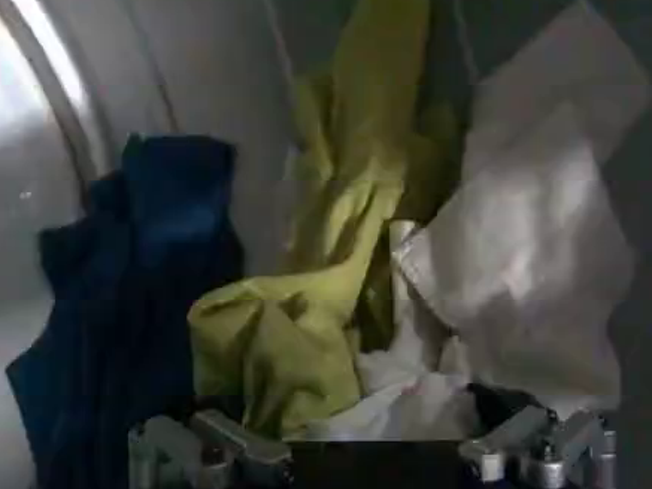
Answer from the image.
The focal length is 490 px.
The image puts the surface at x=630, y=54 at a depth of 24.1 cm.
The actual distance between the surface at x=642, y=97 and the surface at x=630, y=172 is close to 3.7 cm.
Ranking the surface at x=639, y=90 and the surface at x=402, y=93 by depth, the farther comes out as the surface at x=402, y=93.
By my estimate, the surface at x=630, y=172 is 24.3 cm from the camera.
The camera is separated from the surface at x=642, y=97 by 23.9 cm.
